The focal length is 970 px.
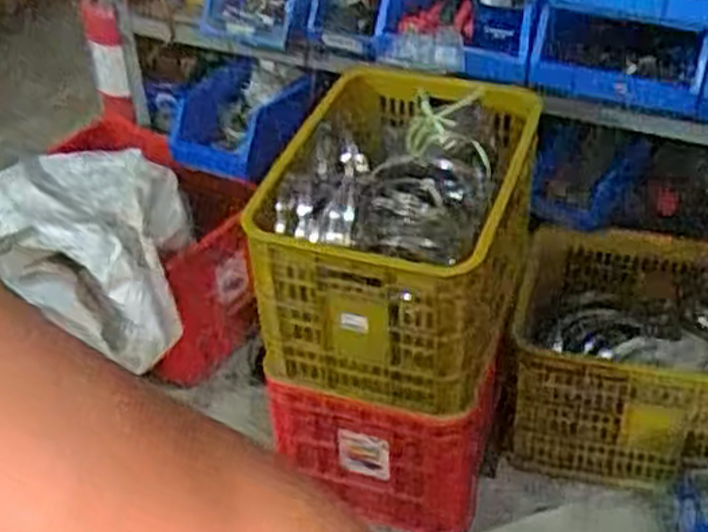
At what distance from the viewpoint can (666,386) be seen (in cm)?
166.5

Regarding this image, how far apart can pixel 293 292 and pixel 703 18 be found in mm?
789

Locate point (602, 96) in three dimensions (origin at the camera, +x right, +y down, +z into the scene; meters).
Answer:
(0.448, -0.305, 1.730)

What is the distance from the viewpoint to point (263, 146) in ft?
6.80

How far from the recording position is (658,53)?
5.469 feet

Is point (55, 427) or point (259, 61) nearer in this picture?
point (55, 427)

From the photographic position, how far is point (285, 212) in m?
1.47

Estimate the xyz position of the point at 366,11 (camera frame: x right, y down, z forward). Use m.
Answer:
(0.023, -0.487, 1.848)

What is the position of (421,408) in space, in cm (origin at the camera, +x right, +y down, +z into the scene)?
(10.9, 22.9, 157.2)

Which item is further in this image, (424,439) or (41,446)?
(424,439)

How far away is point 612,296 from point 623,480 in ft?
1.16

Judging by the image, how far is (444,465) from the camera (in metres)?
1.65

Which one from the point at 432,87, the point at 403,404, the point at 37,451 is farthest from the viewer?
the point at 432,87

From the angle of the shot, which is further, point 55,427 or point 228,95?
point 228,95

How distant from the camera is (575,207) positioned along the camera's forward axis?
1.92 metres

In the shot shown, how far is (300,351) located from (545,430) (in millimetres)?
534

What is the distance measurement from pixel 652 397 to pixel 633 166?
0.44 metres

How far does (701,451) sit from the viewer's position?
1.71 metres

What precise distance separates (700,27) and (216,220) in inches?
40.63

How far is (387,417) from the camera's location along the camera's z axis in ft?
5.34

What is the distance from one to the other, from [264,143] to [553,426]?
829 millimetres

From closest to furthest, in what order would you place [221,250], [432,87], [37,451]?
1. [37,451]
2. [432,87]
3. [221,250]

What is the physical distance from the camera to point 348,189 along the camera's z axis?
59.32 inches
